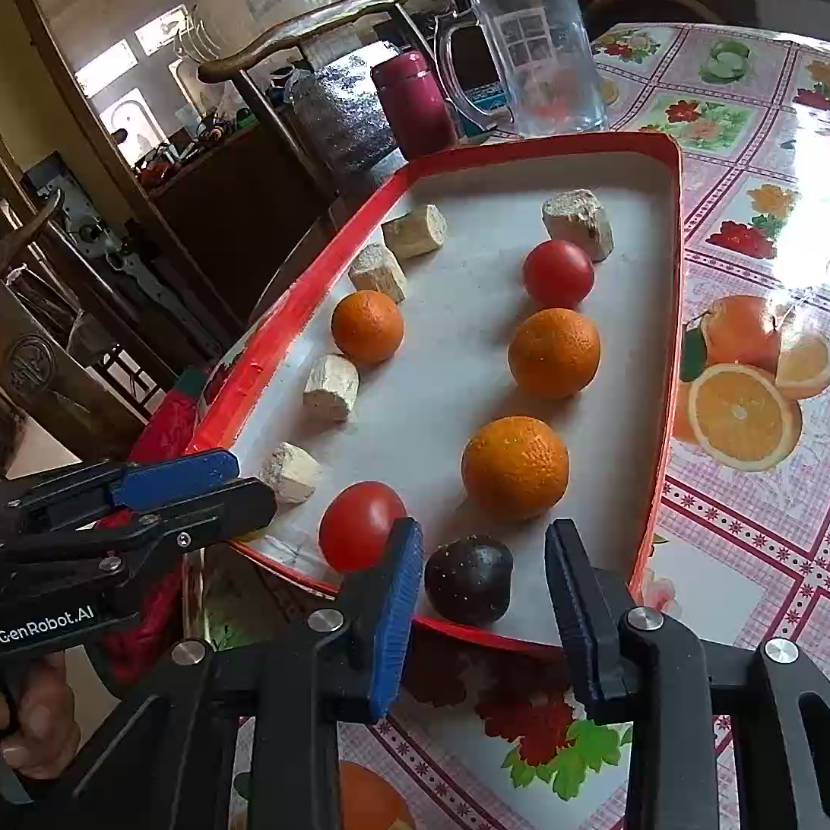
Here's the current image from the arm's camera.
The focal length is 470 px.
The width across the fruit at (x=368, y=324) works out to 3.4 cm.
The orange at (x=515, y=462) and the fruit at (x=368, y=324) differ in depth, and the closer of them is the orange.
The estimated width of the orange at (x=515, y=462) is 3.4 cm.
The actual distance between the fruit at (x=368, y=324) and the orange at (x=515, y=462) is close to 10.9 cm.
